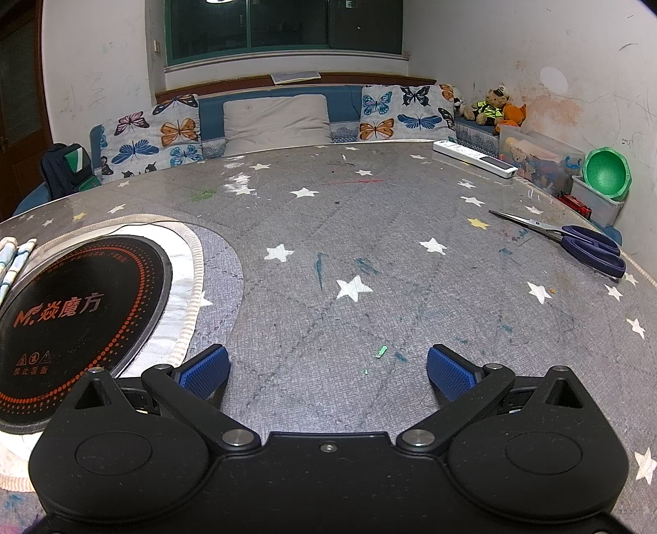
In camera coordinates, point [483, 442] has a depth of 5.3 cm.
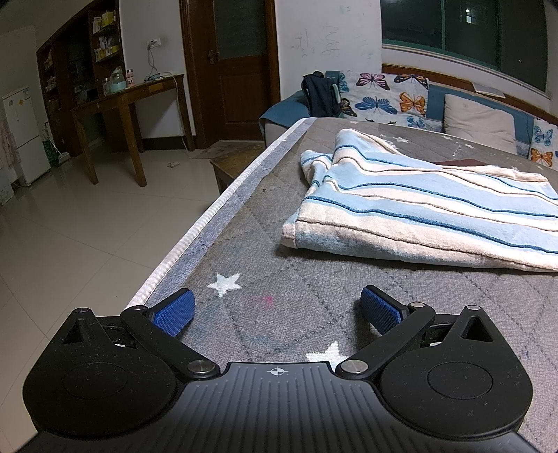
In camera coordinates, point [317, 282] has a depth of 18.2 cm.
